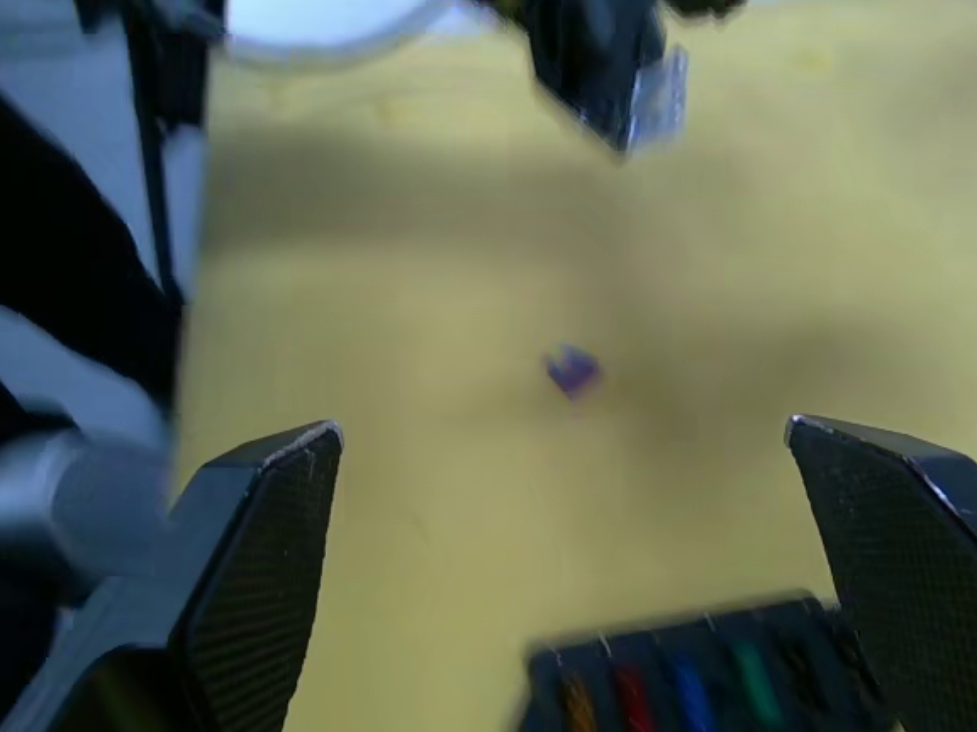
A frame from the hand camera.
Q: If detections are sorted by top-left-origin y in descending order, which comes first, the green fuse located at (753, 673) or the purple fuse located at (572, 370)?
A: the green fuse
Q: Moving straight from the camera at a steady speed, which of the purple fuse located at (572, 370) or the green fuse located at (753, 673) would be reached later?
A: the purple fuse
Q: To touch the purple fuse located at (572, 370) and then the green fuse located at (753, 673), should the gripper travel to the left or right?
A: right
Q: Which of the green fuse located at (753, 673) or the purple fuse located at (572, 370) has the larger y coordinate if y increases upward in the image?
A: the purple fuse
